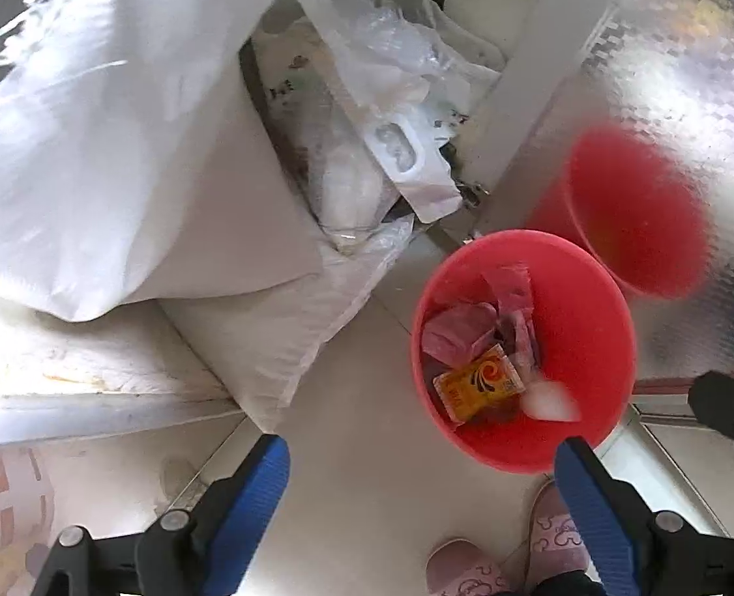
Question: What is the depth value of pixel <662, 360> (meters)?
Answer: ~0.326 m

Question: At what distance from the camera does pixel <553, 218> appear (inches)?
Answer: ~13.2 in

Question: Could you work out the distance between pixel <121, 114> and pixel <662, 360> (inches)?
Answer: ~18.0 in

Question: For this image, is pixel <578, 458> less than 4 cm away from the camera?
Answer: No

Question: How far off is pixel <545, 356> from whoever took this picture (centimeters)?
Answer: ~46.6 cm

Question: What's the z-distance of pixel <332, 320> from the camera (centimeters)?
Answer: ~41.9 cm

